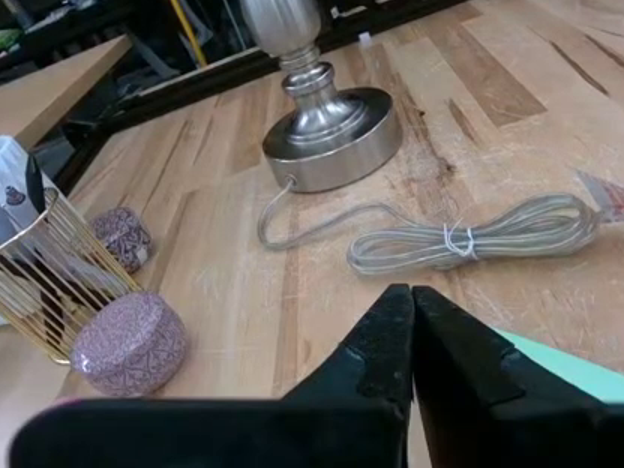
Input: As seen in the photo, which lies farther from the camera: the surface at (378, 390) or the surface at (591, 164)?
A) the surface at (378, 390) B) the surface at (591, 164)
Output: B
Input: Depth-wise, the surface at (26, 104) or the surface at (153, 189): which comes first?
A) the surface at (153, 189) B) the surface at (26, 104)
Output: A
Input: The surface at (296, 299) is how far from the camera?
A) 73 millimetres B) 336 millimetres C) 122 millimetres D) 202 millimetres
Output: B
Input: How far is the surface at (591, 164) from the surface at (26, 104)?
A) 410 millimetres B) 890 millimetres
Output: B
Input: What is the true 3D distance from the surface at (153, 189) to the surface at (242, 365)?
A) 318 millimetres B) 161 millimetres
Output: A
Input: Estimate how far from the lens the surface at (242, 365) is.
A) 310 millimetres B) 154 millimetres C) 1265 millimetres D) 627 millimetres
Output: A
